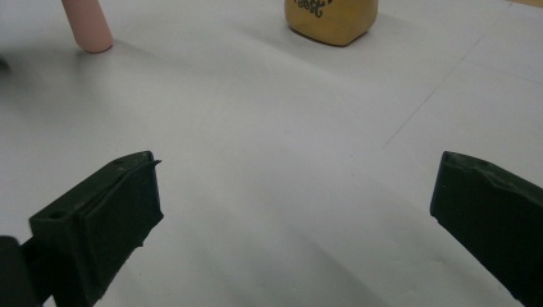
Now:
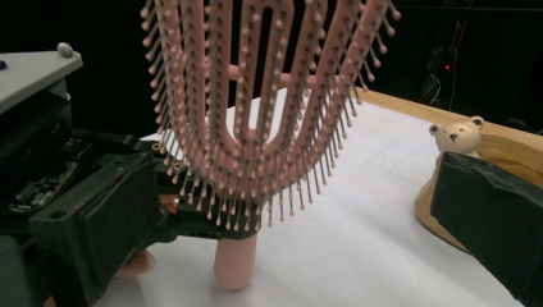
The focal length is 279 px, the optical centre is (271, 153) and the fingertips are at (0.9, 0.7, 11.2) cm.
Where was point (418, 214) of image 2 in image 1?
[290, 23]
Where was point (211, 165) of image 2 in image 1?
out of view
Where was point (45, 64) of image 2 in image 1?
out of view
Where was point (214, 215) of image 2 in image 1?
out of view
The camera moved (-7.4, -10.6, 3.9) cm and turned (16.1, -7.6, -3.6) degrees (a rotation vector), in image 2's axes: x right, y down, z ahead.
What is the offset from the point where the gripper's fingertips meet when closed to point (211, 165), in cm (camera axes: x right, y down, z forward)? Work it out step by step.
Match in image 1: out of view, so can't triangulate
Estimated depth ≈ 11.9 cm
Right of the camera = (x - centre x) · depth / focal length = (211 - 271) · 11.9 / 279 = -2.6 cm
Down from the camera = (y - centre y) · depth / focal length = (165 - 153) · 11.9 / 279 = 0.5 cm
Offset = (right, down, depth) - fingertips = (-2.6, 0.5, 11.9) - (0.9, 0.7, 11.2) = (-3.5, -0.2, 0.7) cm
Is that point where the fingertips would close? maybe
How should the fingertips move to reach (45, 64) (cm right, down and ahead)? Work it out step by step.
Match in image 1: out of view, so can't triangulate
Estimated depth ≈ 11.7 cm
Right of the camera = (x - centre x) · depth / focal length = (45 - 271) · 11.7 / 279 = -9.5 cm
Down from the camera = (y - centre y) · depth / focal length = (64 - 153) · 11.7 / 279 = -3.7 cm
Offset = (right, down, depth) - fingertips = (-9.5, -3.7, 11.7) - (0.9, 0.7, 11.2) = (-10.4, -4.4, 0.5) cm
Is that point where the fingertips would close? no
